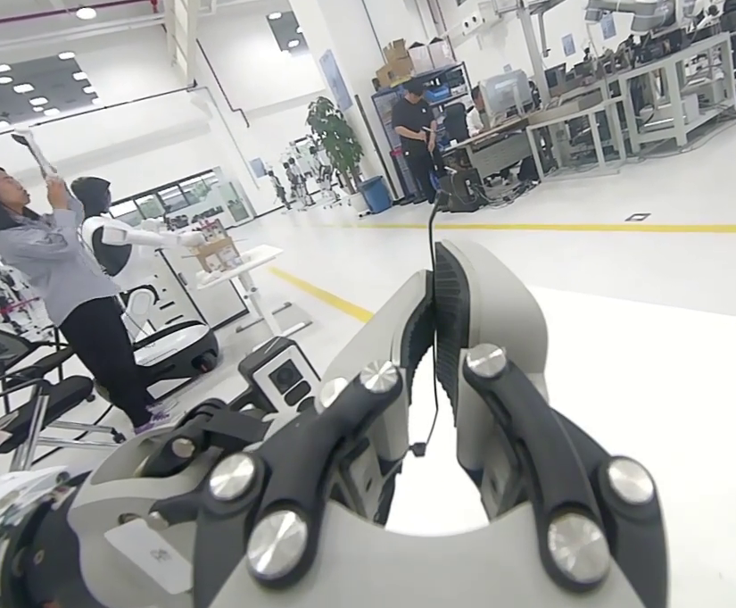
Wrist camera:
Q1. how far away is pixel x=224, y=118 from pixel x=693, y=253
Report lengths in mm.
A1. Roughly 6912 millimeters in a straight line.

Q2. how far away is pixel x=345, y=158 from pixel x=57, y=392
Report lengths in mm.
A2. Roughly 4150 millimeters in a straight line.

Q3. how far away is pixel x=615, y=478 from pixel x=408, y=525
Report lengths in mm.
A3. Roughly 407 millimeters in a straight line.

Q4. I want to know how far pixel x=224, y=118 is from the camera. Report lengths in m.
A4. The depth is 6.690 meters.

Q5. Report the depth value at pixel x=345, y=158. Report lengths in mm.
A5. It's roughly 5401 millimeters from the lens.

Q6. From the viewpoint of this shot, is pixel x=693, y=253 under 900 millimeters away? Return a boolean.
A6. false

